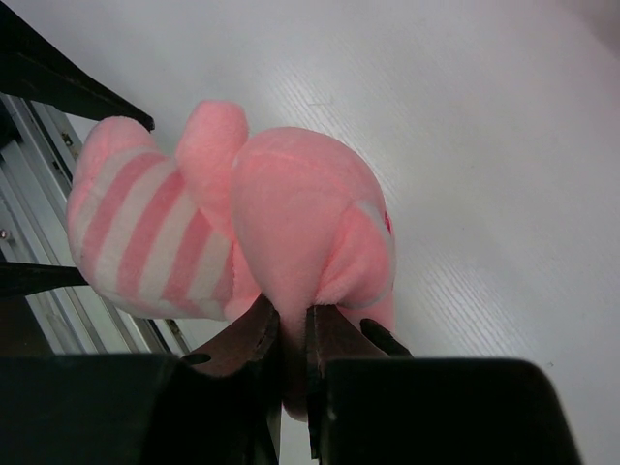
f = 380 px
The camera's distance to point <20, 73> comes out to 169 millimetres.
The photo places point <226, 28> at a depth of 362 millimetres.
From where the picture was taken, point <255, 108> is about 350 millimetres away.
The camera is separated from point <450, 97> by 318 millimetres.
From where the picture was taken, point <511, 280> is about 298 millimetres away.
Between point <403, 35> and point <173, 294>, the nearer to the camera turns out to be point <173, 294>.
